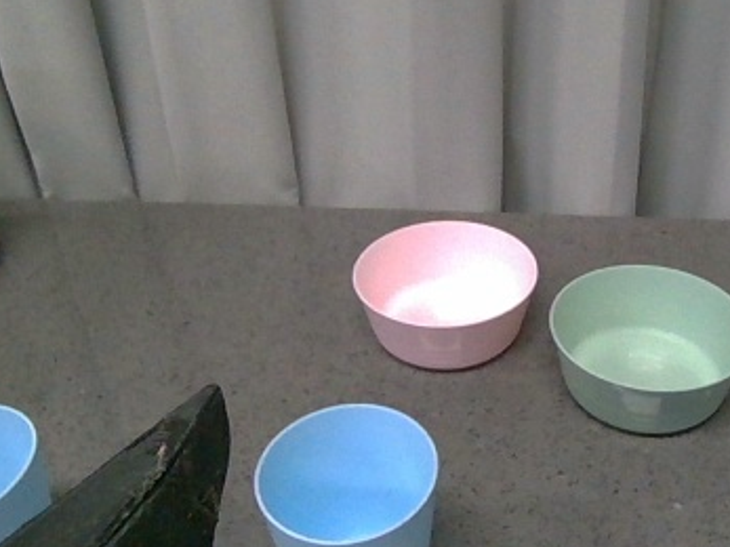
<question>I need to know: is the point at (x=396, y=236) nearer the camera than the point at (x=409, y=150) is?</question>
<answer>yes</answer>
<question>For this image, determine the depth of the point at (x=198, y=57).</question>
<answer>about 647 millimetres</answer>
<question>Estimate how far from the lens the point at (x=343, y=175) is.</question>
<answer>about 713 millimetres</answer>
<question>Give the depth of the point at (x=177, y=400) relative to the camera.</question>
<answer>about 535 millimetres</answer>
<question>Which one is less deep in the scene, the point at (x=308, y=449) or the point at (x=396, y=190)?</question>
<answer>the point at (x=308, y=449)</answer>
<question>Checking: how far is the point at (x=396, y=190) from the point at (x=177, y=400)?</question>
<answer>about 263 millimetres</answer>
